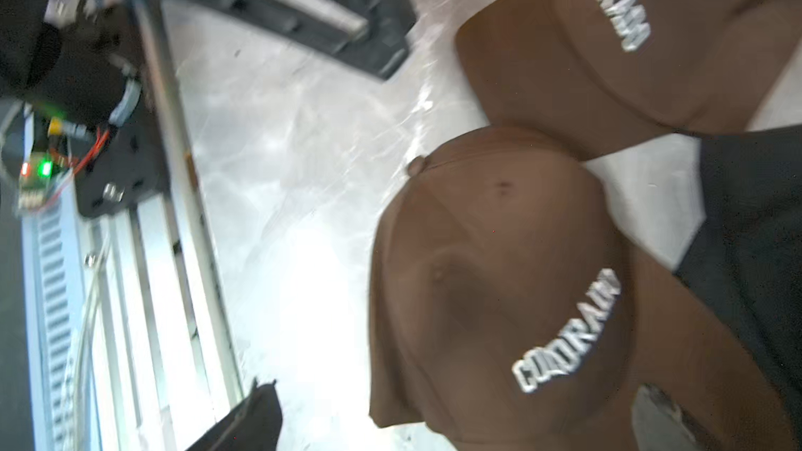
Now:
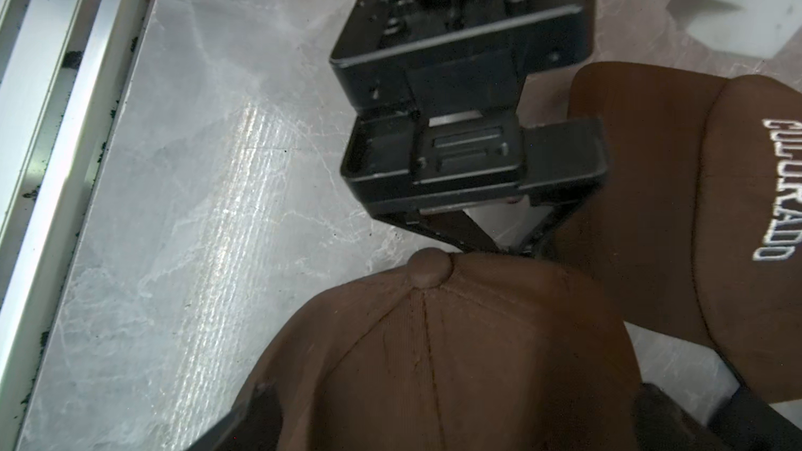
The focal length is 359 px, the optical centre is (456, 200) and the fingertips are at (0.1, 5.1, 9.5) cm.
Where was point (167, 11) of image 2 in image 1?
[209, 185]
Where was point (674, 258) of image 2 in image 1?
[587, 93]
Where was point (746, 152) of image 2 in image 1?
out of view
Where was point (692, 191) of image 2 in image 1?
[565, 44]
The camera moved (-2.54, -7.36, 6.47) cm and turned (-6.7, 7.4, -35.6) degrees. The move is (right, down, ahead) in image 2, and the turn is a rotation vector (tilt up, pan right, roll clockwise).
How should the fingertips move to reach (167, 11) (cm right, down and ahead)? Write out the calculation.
Match in image 1: (209, 185)
Lens distortion: small, but non-square pixels can throw off triangulation
Depth ≈ 19.3 cm
Right of the camera ≈ -15.6 cm
Down from the camera ≈ -9.5 cm
From the fingertips = (right, down, depth) - fingertips = (-15.6, -9.5, 19.3) - (0.1, 5.1, 9.5) = (-15.7, -14.6, 9.8) cm
Between the fingers? no
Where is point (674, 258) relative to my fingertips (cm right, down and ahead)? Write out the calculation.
Match in image 1: (587, 93)
Lens distortion: small, but non-square pixels can throw off triangulation
Depth ≈ 20.2 cm
Right of the camera ≈ 12.3 cm
Down from the camera ≈ 3.0 cm
From the fingertips = (right, down, depth) - fingertips = (12.3, 3.0, 20.2) - (0.1, 5.1, 9.5) = (12.2, -2.1, 10.7) cm
Between the fingers? no
